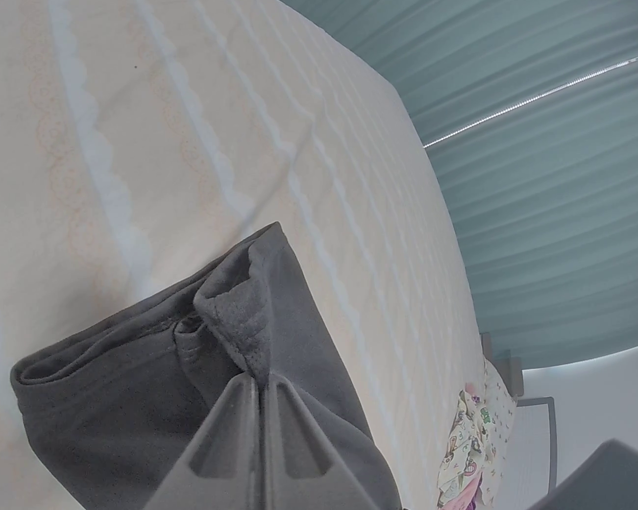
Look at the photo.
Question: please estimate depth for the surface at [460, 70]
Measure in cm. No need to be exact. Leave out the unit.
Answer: 119

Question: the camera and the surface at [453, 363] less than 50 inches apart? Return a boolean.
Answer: true

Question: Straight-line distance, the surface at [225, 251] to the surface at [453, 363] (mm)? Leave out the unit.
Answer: 691

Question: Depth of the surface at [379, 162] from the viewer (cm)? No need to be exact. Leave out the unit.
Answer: 45

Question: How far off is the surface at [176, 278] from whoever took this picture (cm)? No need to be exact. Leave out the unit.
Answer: 12

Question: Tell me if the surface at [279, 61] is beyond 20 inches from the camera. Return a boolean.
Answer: false

